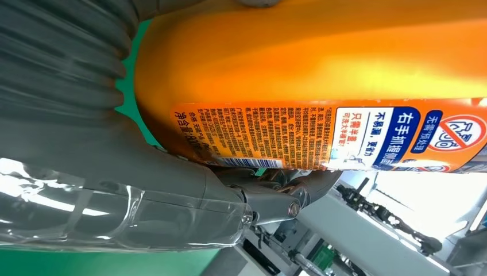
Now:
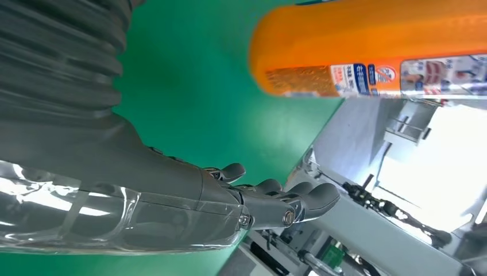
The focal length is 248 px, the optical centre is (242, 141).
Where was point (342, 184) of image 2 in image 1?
[336, 187]
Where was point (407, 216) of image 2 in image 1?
[399, 221]
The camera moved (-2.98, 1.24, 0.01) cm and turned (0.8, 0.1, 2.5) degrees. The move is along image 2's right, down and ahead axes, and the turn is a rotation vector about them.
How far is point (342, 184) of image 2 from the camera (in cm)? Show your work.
In image 1: (336, 187)
Lens distortion: small
Corrected for the turn = (336, 187) rotated by (-0.8, -0.1, -2.5) degrees = (338, 186)
Disparity in x = 338 - 342 = -4 px, too small to triangulate
Depth: about 183.1 cm
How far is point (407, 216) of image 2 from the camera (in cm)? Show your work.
In image 1: (399, 221)
Lens distortion: small
Corrected for the turn = (399, 221) rotated by (-0.8, -0.1, -2.5) degrees = (403, 218)
Disparity in x = 403 - 407 = -4 px, too small to triangulate
Depth: about 151.2 cm
